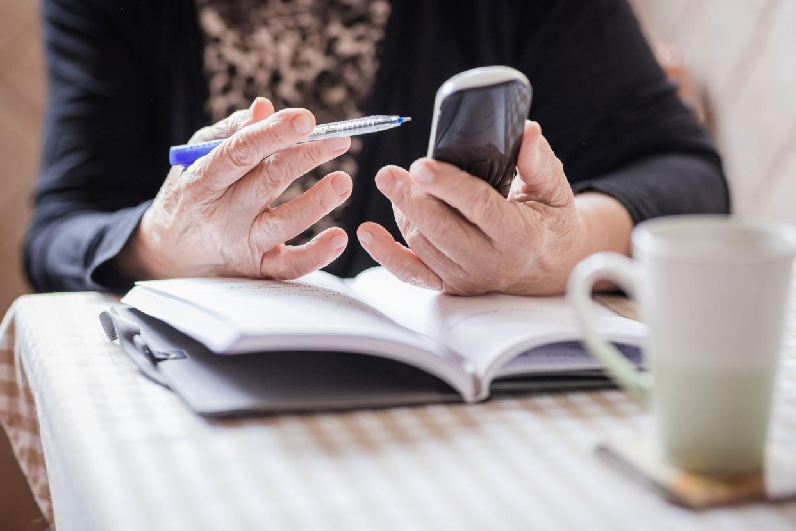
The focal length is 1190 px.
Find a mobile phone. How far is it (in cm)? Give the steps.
Position in the image: (482, 124)
Edge pixels: (473, 174), (490, 66)
Size in the image = sqrt((490 - 473)**2 + (174 - 66)**2) = 109 px
Physical size ~ 5.9 cm
Distance from the camera = focal length * physical size / size in the image = 1190 * 5.9 / 109 = 64.4 cm
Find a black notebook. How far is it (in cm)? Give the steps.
Position in the image: (349, 343)
Edge pixels: (107, 331), (636, 347)
Size in the image = sqrt((636 - 107)**2 + (347 - 331)**2) = 529 px
Physical size ~ 28.1 cm
Distance from the camera = focal length * physical size / size in the image = 1190 * 28.1 / 529 = 63.2 cm
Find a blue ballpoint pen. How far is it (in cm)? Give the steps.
Position in the image: (316, 134)
Edge pixels: (168, 155), (410, 119)
Size in the image = sqrt((410 - 168)**2 + (155 - 119)**2) = 245 px
Physical size ~ 14.6 cm
Distance from the camera = focal length * physical size / size in the image = 1190 * 14.6 / 245 = 70.9 cm
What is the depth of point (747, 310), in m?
0.506
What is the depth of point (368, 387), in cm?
61.7
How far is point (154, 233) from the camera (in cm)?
81.0
